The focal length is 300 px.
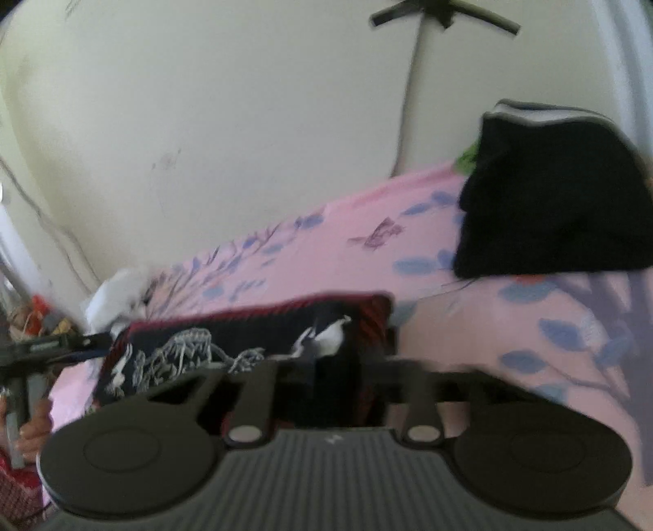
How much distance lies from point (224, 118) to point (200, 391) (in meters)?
0.453

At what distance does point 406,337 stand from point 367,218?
237mm

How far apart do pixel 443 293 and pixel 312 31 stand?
1.200 ft

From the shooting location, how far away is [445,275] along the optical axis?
23.5 centimetres

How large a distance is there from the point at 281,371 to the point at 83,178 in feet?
2.586

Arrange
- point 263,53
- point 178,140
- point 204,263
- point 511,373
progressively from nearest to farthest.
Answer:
point 511,373 → point 263,53 → point 178,140 → point 204,263

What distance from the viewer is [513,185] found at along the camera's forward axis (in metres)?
0.214

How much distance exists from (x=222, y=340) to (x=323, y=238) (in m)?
0.233

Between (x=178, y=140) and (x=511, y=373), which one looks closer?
(x=511, y=373)

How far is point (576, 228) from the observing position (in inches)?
6.63

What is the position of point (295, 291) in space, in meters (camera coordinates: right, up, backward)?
(-0.043, -0.019, -0.322)

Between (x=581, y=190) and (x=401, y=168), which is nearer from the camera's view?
(x=581, y=190)

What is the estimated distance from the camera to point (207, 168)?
468 mm

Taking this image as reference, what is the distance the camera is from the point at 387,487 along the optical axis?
0.136ft

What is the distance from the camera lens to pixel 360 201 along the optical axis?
0.445 m

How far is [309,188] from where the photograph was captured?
18.14 inches

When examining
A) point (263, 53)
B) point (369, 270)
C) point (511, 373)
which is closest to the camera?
point (511, 373)

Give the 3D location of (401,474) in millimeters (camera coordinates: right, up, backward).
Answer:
(12, -36, -44)

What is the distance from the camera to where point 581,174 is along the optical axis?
0.549ft

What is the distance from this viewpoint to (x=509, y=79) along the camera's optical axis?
11.61 inches

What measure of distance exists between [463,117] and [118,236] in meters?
0.766

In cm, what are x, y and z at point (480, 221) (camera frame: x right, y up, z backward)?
(11.8, 4.1, -22.6)

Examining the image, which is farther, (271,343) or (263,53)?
(263,53)
